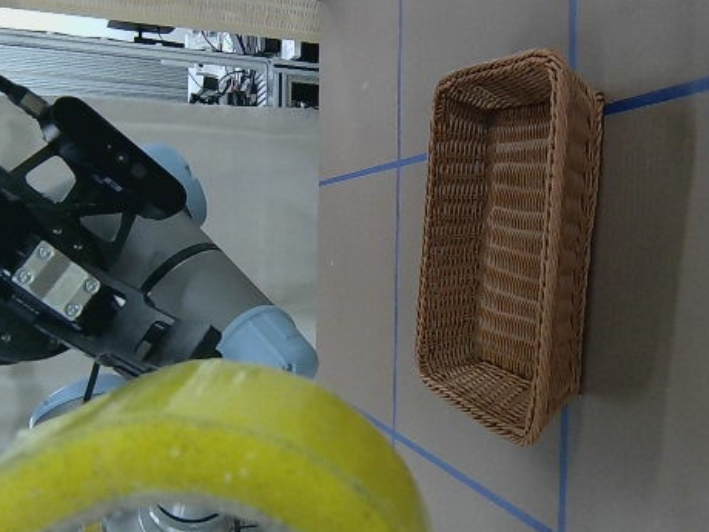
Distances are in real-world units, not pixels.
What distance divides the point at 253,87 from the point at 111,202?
1780 millimetres

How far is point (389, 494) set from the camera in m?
0.131

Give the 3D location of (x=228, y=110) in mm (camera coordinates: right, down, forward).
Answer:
(-343, -426, 1938)

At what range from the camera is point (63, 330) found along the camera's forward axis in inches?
12.57

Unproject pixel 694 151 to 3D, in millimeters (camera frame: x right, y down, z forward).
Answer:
(253, -85, 530)

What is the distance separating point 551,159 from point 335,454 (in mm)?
493

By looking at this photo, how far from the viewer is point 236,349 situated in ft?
1.321

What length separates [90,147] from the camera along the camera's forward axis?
37.1cm

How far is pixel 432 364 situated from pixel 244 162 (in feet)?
4.194

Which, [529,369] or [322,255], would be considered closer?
[529,369]

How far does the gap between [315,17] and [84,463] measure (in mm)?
1915

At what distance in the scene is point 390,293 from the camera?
1.076 meters

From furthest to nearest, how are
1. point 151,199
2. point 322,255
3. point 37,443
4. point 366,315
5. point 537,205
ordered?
point 322,255, point 366,315, point 537,205, point 151,199, point 37,443

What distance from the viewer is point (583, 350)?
650mm

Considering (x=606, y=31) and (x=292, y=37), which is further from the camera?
(x=292, y=37)

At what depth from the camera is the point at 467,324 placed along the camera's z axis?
31.45 inches

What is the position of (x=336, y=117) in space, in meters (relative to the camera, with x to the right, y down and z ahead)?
(-0.033, -0.274, 1.316)

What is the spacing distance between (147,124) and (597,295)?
1504 mm

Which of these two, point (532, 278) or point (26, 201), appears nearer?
point (26, 201)

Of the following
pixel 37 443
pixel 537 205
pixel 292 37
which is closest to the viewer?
pixel 37 443

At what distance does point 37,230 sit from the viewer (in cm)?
29.7

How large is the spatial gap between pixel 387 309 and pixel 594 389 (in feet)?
1.562

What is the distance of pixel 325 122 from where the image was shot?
1377 mm
